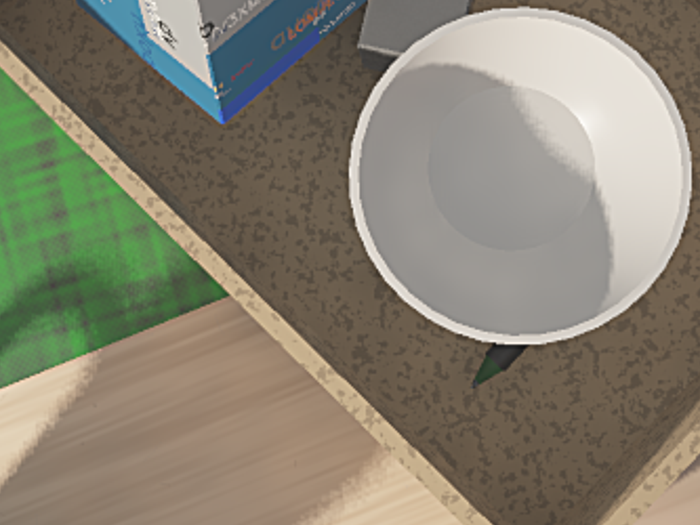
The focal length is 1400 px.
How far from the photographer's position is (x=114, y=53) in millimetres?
542

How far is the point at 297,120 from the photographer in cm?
53.6

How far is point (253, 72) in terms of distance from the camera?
1.510 feet

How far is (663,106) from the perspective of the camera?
1.476 feet

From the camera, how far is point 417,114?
0.477m

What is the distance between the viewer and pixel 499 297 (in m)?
0.479
